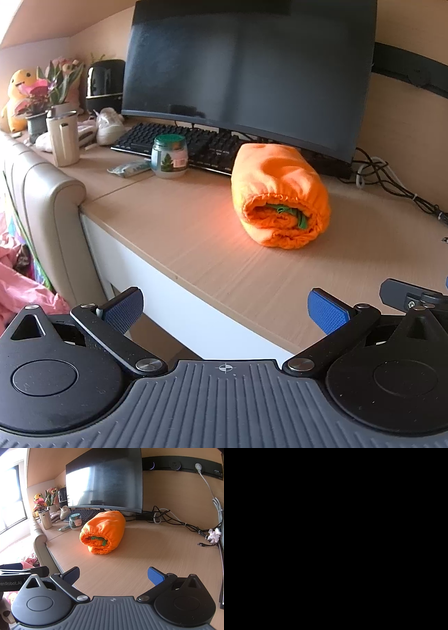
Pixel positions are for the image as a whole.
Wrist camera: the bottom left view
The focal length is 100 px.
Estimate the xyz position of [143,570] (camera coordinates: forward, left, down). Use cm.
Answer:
(23.3, -6.9, 7.4)

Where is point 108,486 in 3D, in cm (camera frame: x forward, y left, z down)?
(48.1, 2.5, -27.0)

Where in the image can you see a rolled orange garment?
(103, 532)

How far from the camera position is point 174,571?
0.701ft

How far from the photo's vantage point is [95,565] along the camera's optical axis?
0.878 ft

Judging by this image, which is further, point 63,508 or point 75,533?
point 63,508

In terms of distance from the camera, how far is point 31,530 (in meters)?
0.580

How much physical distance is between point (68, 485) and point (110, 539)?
73.7 centimetres

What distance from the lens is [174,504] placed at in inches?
19.28

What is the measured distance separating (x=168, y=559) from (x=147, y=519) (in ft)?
1.110

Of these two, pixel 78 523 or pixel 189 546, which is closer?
pixel 189 546

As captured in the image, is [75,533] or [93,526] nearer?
[93,526]

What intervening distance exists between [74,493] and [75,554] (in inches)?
22.69

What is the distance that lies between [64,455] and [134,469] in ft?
2.255

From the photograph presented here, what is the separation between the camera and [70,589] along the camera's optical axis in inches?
2.37

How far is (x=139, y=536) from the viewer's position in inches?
14.92

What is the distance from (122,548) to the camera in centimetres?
32.4

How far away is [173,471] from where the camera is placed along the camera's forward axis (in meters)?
0.394
